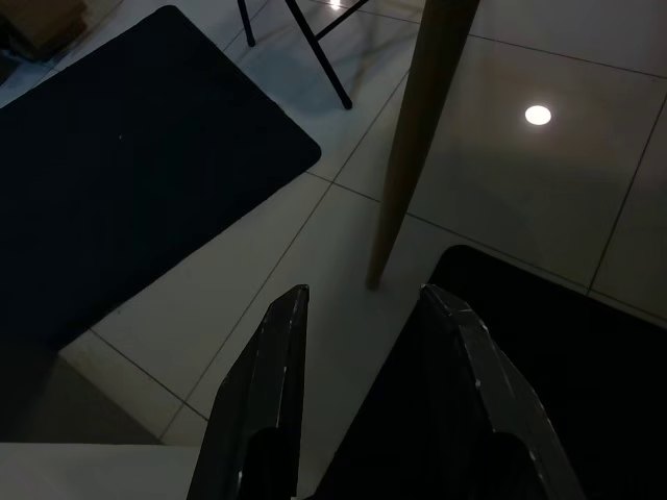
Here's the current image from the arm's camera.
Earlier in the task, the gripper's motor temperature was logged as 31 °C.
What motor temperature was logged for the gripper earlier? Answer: The logged motor temperature was 31 °C.
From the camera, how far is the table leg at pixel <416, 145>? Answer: 0.476 m
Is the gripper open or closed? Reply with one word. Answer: Open
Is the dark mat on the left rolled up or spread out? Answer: It is spread out flat on the floor.
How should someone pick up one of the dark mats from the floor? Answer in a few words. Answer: Grip an edge and lift gently.
